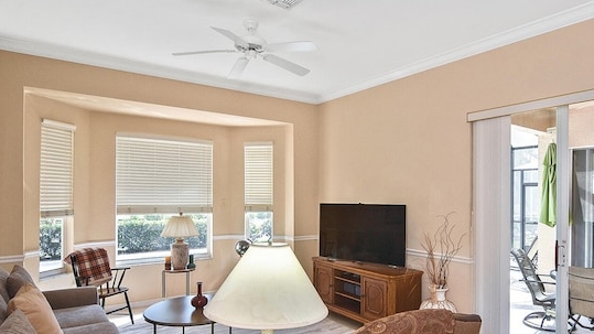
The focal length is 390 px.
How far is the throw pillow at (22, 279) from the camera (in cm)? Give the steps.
Edge pixels: (6, 289), (31, 276)
Actual size ≈ 21.7 cm
Apparent size = sqrt((31 - 6)^2 + (289 - 276)^2) = 28 px
Distance from the camera = focal length * actual size / apparent size = 390 * 21.7 / 28 = 302.2 cm
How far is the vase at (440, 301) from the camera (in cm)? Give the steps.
Edge pixels: (419, 306), (457, 310)
Actual size ≈ 36.2 cm
Apparent size = sqrt((457 - 419)^2 + (310 - 306)^2) = 38 px
Distance from the camera = focal length * actual size / apparent size = 390 * 36.2 / 38 = 371.5 cm
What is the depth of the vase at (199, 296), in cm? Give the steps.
Edge pixels: (202, 282), (193, 307)
Actual size ≈ 23.9 cm
Apparent size = sqrt((202 - 193)^2 + (307 - 282)^2) = 27 px
Distance from the camera = focal length * actual size / apparent size = 390 * 23.9 / 27 = 345.2 cm
